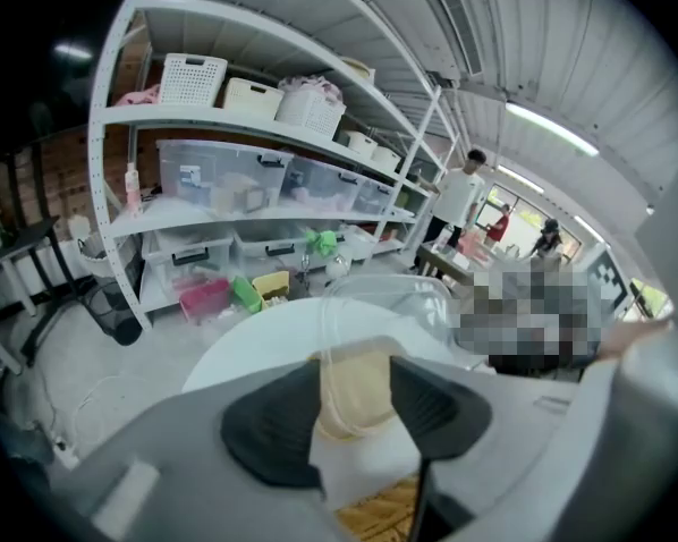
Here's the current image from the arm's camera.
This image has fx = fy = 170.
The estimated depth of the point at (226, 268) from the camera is 86.6 cm.
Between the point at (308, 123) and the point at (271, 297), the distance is 99.9 cm.
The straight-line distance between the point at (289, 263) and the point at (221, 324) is 55.4 cm.
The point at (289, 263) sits 112.9 cm from the camera.
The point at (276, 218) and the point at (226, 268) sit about 39.0 cm from each other.
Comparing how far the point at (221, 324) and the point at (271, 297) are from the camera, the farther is the point at (271, 297).
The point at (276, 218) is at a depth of 89.2 cm.
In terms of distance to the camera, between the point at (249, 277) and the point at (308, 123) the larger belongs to the point at (249, 277).
